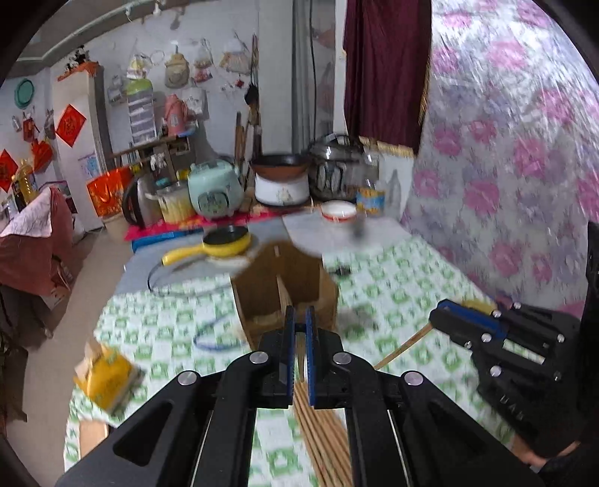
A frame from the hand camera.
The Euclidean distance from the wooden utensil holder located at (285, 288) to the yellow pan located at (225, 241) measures 39.5 cm.
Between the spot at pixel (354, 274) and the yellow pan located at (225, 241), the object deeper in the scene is the yellow pan located at (225, 241).
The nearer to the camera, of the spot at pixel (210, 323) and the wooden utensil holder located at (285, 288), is the wooden utensil holder located at (285, 288).
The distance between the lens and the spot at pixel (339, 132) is 117.0 cm.
